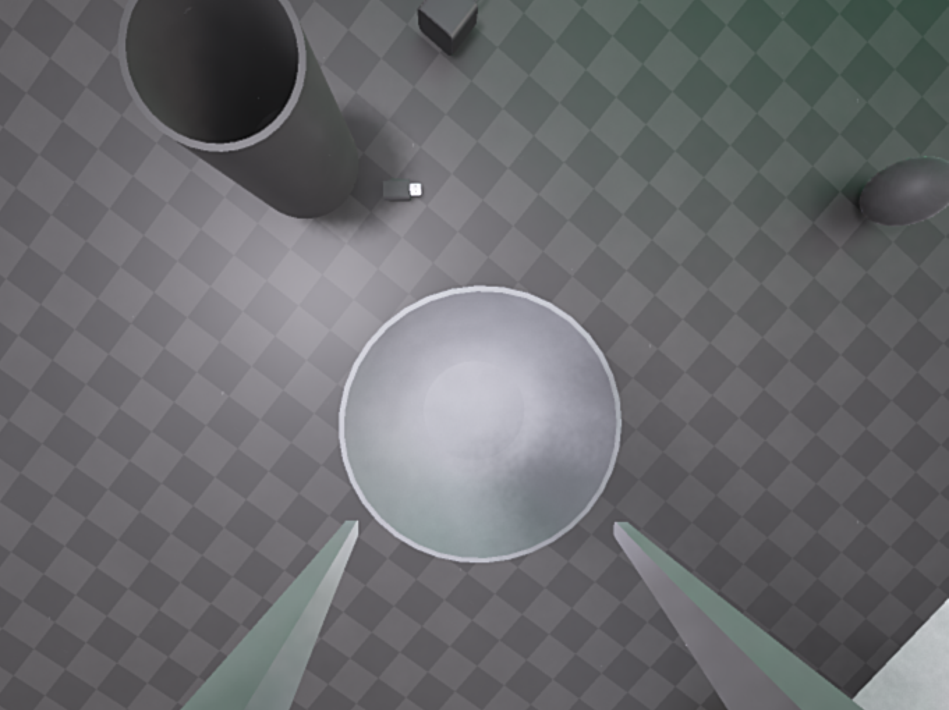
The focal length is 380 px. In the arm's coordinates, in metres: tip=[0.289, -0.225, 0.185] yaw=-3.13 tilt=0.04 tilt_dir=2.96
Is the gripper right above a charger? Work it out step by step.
Charger: at (449, 14)
Going straight down, the gripper lands at: (458, 412)
Offset right in the image ≈ -0.006 m
Offset up in the image ≈ 0.258 m
Image right, in the arm's axes = (cos(yaw), sin(yaw)) = (cos(-3.13), sin(-3.13)) = (-1.000, -0.012)
Image up, in the arm's axes = (-sin(yaw), cos(yaw)) = (0.012, -1.000)
Move = offset right · image right + offset up · image up = -0.006 · (-1.000, -0.012) + 0.258 · (0.012, -1.000) = (0.009, -0.258) m
Goal = tip + move = (0.289, -0.225) + (0.009, -0.258) = (0.298, -0.483) m
Distance to move = √(0.009² + (-0.258)²) = 0.258 m
Lined up (within 0.02 m)? 0.258 ≥ 0.02, so no
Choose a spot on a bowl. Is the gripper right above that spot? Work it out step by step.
Bowl: at (480, 423)
Going straight down, the gripper lands at: (458, 412)
Offset right in the image ≈ 0.016 m
Offset up in the image ≈ -0.009 m
Image right, in the arm's axes = (cos(yaw), sin(yaw)) = (cos(-3.13), sin(-3.13)) = (-1.000, -0.012)
Image up, in the arm's axes = (-sin(yaw), cos(yaw)) = (0.012, -1.000)
Move = offset right · image right + offset up · image up = 0.016 · (-1.000, -0.012) + (-0.009) · (0.012, -1.000) = (-0.016, 0.009) m
Goal = tip + move = (0.289, -0.225) + (-0.016, 0.009) = (0.273, -0.216) m
Distance to move = √((-0.016)² + 0.009²) = 0.018 m
Lined up (within 0.02 m)? 0.018 < 0.02, so yes
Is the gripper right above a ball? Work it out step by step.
Ball: at (906, 191)
Going straight down, the gripper lands at: (458, 412)
Offset right in the image ≈ 0.284 m
Offset up in the image ≈ 0.147 m
Image right, in the arm's axes = (cos(yaw), sin(yaw)) = (cos(-3.13), sin(-3.13)) = (-1.000, -0.012)
Image up, in the arm's axes = (-sin(yaw), cos(yaw)) = (0.012, -1.000)
Move = offset right · image right + offset up · image up = 0.284 · (-1.000, -0.012) + 0.147 · (0.012, -1.000) = (-0.282, -0.150) m
Goal = tip + move = (0.289, -0.225) + (-0.282, -0.150) = (0.007, -0.375) m
Distance to move = √((-0.282)² + (-0.150)²) = 0.319 m
Lined up (within 0.02 m)? 0.319 ≥ 0.02, so no
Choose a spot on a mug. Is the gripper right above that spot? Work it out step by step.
Mug: at (237, 87)
Going straight down, the gripper lands at: (458, 412)
Offset right in the image ≈ -0.130 m
Offset up in the image ≈ 0.204 m
Image right, in the arm's axes = (cos(yaw), sin(yaw)) = (cos(-3.13), sin(-3.13)) = (-1.000, -0.012)
Image up, in the arm's axes = (-sin(yaw), cos(yaw)) = (0.012, -1.000)
Move = offset right · image right + offset up · image up = -0.130 · (-1.000, -0.012) + 0.204 · (0.012, -1.000) = (0.132, -0.202) m
Goal = tip + move = (0.289, -0.225) + (0.132, -0.202) = (0.421, -0.427) m
Distance to move = √(0.132² + (-0.202)²) = 0.241 m
Lined up (within 0.02 m)? 0.241 ≥ 0.02, so no
